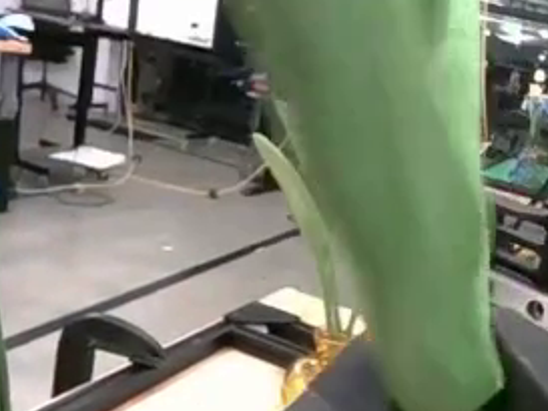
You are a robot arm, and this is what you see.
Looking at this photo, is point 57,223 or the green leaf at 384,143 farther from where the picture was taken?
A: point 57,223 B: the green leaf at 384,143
A: point 57,223

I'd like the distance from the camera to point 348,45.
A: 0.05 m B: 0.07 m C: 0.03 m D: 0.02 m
B: 0.07 m

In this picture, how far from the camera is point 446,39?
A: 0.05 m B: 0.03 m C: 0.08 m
C: 0.08 m

